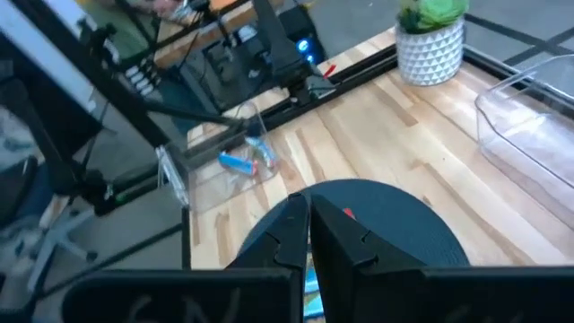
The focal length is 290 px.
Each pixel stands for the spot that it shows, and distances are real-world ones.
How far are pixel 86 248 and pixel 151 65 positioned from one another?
139.0cm

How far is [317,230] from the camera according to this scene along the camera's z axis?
0.292ft

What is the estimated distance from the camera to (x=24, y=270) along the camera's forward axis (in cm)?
214.3

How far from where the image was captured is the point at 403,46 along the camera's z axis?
62.4 cm

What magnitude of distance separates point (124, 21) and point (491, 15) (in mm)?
2443

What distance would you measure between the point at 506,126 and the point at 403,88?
23.0cm

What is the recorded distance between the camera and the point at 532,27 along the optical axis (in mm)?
1828

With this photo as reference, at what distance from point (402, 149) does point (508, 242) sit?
0.230 metres

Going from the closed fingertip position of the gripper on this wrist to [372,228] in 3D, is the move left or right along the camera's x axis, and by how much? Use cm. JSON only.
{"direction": "right", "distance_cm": 13.3}

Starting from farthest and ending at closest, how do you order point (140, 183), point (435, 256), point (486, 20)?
point (486, 20), point (140, 183), point (435, 256)

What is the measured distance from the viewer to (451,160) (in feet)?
1.684

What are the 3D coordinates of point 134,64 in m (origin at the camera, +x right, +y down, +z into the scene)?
(-0.843, -0.529, 1.618)

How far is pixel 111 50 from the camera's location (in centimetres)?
170.2

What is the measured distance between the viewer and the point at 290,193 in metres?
0.602

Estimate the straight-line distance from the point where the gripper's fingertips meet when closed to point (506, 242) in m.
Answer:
0.425

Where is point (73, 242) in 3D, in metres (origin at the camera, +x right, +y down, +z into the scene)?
(-1.472, 0.579, 2.006)

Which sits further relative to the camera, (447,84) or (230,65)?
(230,65)

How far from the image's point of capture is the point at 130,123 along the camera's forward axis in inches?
25.43

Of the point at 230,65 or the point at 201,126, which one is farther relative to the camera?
the point at 230,65

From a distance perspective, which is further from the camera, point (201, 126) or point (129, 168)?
point (129, 168)

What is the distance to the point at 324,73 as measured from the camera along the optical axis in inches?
33.04

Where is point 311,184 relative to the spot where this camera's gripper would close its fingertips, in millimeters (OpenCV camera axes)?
(43, 32, 486)

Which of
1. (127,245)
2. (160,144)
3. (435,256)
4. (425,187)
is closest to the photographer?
(435,256)

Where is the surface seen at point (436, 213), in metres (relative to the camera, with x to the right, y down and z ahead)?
(0.238, 0.086, 0.459)

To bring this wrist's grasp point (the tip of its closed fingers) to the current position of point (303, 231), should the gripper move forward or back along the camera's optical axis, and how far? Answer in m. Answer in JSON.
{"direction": "back", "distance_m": 0.034}

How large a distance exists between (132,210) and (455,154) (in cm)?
220.2

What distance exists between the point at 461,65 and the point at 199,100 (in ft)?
4.927
